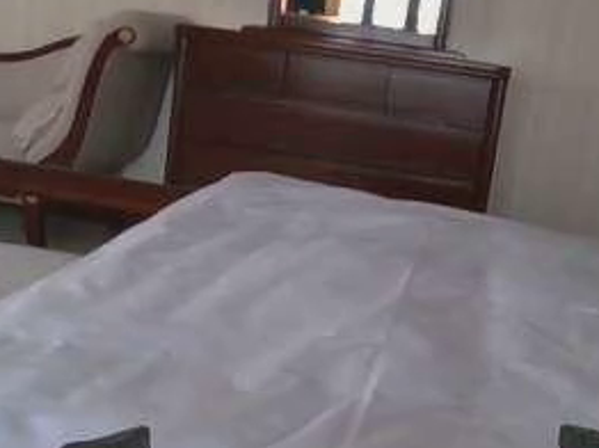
The estimated depth of the spot at pixel (499, 305) from the camera is 1.05 meters.
Of the spot at pixel (37, 286) and the spot at pixel (577, 170), the more remote from the camera is the spot at pixel (577, 170).
The range from the camera to the spot at pixel (478, 101) is 3.00 meters.
The distance from the camera to the spot at pixel (316, 161) exceeds that to the spot at pixel (291, 302) by 2.16 meters.
The camera sees the spot at pixel (136, 122) at a depth of 3.34 meters.
The spot at pixel (316, 161) lies at a distance from the spot at pixel (499, 305) of about 2.10 meters.
